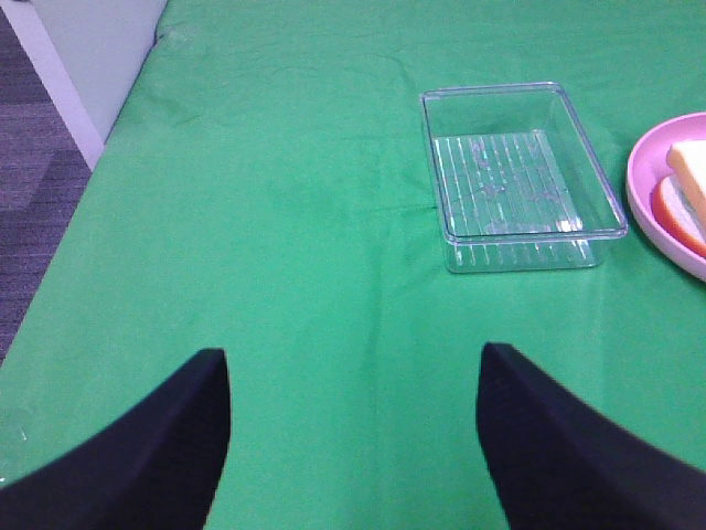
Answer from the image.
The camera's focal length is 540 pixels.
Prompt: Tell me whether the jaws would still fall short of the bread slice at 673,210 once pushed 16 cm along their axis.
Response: yep

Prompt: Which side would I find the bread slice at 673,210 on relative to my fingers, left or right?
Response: The bread slice at 673,210? right.

